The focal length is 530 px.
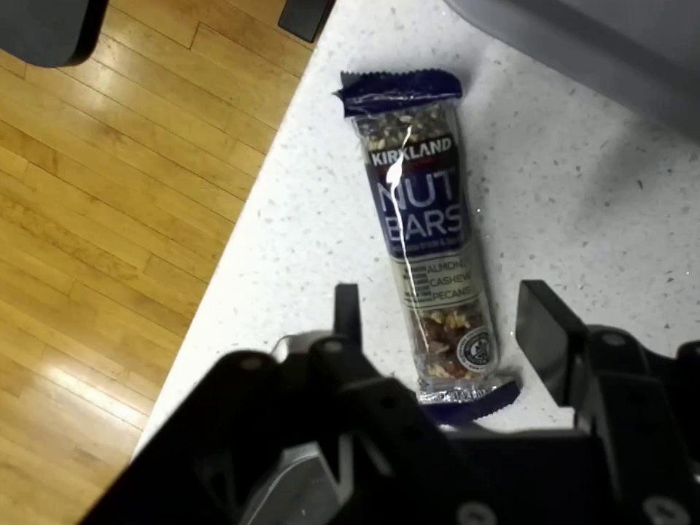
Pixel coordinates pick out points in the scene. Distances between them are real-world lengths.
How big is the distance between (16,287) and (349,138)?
151.0cm

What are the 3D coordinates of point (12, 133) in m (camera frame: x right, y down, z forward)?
(-0.794, -0.305, 1.241)

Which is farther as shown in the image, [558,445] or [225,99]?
[225,99]

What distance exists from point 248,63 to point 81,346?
3.030ft

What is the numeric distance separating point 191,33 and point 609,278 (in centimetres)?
107.2

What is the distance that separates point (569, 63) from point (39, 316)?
62.60 inches

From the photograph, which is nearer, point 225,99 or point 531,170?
point 531,170

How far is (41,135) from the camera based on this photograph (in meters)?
1.231

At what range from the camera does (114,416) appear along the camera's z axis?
5.137 feet

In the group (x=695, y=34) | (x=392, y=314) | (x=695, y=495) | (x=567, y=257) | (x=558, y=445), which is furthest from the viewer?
(x=392, y=314)

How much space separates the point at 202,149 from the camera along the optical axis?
46.32 inches

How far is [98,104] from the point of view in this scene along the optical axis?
1.176 m

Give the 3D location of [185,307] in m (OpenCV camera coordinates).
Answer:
(-0.421, 0.115, 1.359)

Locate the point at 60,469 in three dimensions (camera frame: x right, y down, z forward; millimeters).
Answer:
(-926, 664, 1701)

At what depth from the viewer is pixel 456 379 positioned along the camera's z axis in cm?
23.5

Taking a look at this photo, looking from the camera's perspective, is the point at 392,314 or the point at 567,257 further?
the point at 392,314

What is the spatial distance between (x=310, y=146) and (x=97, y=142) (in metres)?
1.162

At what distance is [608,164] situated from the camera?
207mm

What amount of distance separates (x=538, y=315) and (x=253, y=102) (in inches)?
41.87

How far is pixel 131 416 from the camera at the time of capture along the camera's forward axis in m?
1.555

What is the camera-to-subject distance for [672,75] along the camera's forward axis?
18.5 centimetres

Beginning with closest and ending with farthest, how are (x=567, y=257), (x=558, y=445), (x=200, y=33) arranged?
(x=558, y=445)
(x=567, y=257)
(x=200, y=33)

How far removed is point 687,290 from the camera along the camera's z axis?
8.69 inches
